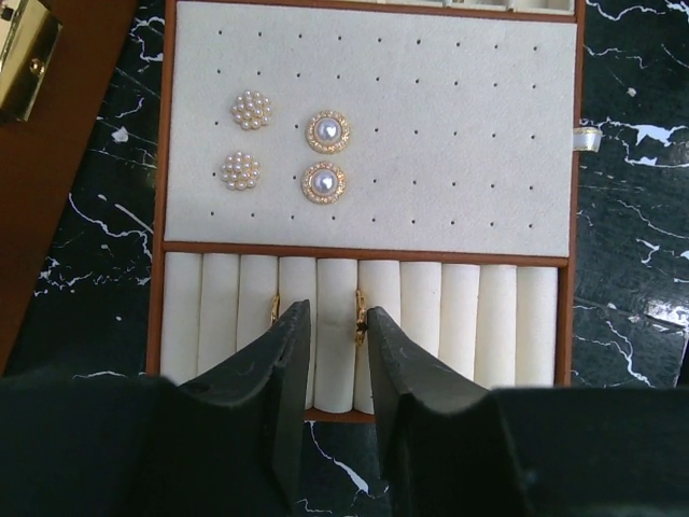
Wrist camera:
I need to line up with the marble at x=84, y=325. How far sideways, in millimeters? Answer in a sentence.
To be in line with the marble at x=84, y=325, the fingertips should slide 106 mm to the left.

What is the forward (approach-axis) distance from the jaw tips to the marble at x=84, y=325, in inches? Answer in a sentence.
Along the tool axis, the marble at x=84, y=325 sits beyond the tool tip by 0.3 in.

